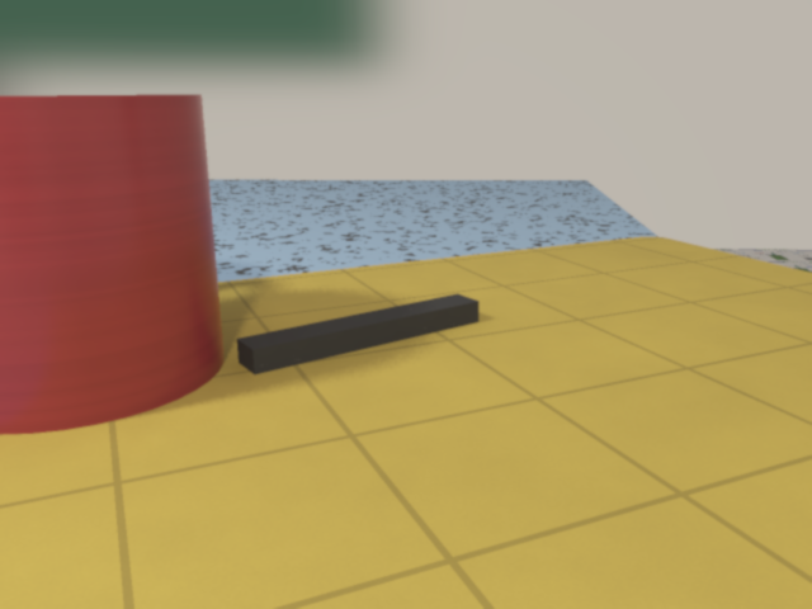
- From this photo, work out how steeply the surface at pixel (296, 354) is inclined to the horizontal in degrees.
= 90
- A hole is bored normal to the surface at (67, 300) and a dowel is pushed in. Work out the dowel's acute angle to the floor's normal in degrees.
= 90
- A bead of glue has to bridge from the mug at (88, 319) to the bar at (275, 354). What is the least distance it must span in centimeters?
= 0.5
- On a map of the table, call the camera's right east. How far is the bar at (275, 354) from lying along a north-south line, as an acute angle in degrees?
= 56
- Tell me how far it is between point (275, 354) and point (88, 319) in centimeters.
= 6.1
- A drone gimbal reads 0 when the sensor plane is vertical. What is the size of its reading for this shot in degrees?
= 16
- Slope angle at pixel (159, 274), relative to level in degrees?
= 90
